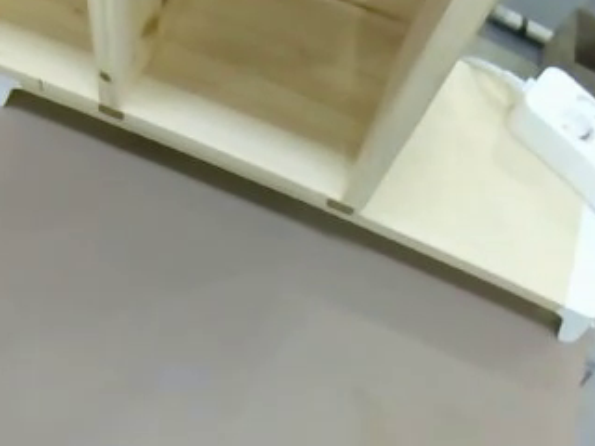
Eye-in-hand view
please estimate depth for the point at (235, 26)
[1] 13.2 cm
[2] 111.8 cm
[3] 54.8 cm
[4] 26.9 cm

[3] 54.8 cm

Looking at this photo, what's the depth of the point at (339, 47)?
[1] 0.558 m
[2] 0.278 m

[1] 0.558 m

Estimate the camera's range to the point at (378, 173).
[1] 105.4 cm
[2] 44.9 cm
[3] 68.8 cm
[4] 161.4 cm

[2] 44.9 cm

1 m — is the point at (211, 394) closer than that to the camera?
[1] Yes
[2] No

[1] Yes

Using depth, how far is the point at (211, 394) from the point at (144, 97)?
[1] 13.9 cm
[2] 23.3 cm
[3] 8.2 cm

[2] 23.3 cm

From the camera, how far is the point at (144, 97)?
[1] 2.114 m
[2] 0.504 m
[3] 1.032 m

[2] 0.504 m

